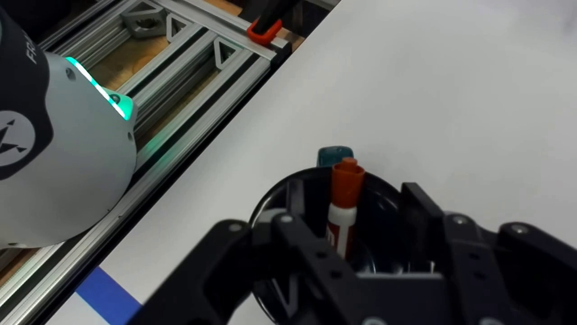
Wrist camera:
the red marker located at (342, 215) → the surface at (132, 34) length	39 centimetres
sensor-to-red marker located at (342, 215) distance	19 centimetres
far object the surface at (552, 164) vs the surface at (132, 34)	the surface at (132, 34)
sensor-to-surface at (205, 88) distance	35 centimetres
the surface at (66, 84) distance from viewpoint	24 centimetres
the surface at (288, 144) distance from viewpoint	32 centimetres
